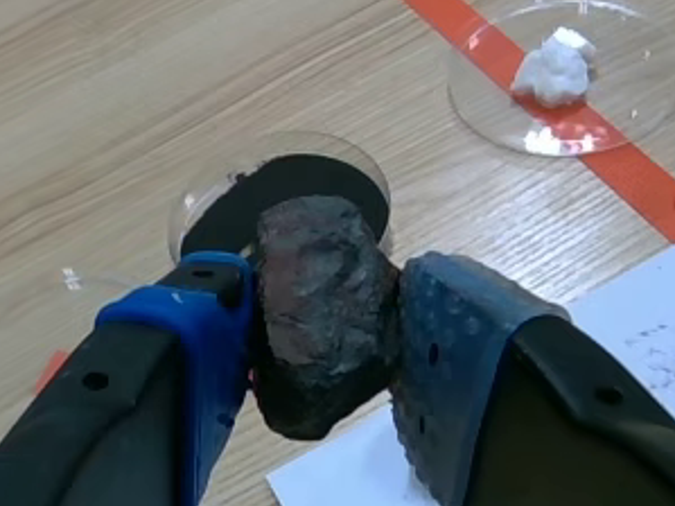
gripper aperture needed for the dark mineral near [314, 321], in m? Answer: roughly 0.021 meters
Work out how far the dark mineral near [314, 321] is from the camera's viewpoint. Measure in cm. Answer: roughly 12.1 centimeters
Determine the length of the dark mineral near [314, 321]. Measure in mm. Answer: roughly 35 millimeters
